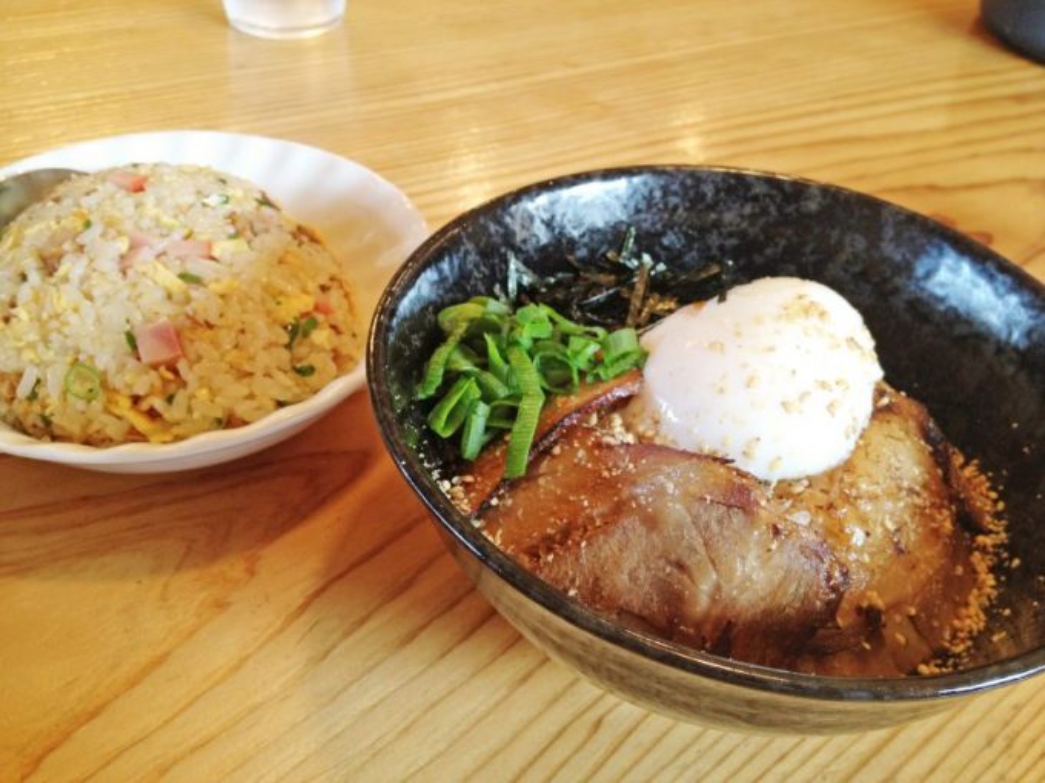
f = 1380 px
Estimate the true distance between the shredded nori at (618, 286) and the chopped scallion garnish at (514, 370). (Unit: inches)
approx 2.0 inches
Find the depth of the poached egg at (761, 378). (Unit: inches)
Depth: 12.3 inches.
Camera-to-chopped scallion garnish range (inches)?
About 12.6 inches.
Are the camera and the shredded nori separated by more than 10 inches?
yes
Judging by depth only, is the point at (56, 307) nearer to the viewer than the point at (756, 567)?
no
